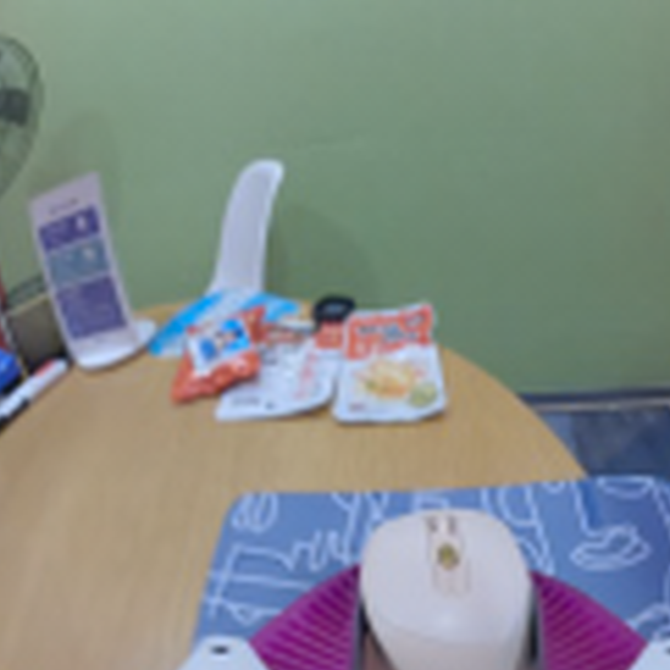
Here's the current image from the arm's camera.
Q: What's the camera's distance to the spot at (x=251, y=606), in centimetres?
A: Depth: 22.9 centimetres.
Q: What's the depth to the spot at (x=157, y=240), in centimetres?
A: About 129.4 centimetres from the camera.
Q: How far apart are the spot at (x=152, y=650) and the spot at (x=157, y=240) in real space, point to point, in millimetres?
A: About 1234 millimetres, straight-line.
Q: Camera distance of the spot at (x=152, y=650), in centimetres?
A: About 21.1 centimetres.
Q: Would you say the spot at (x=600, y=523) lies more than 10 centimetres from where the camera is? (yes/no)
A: yes
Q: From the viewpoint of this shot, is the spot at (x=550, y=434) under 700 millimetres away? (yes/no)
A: yes
